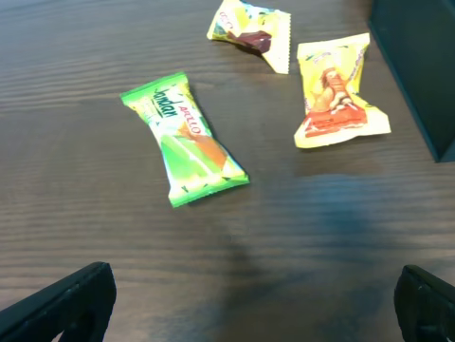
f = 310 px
Q: If a scanner read the photo column by column starting from the left, which would it reach first: the green packet at (205, 171) or the yellow packet at (341, 118)?
(1) the green packet
(2) the yellow packet
A: 1
Q: If someone at the camera is told to take the rightmost of the two, which do they pick, the yellow packet at (341, 118) or the green packet at (205, 171)?
(1) the green packet
(2) the yellow packet
A: 2
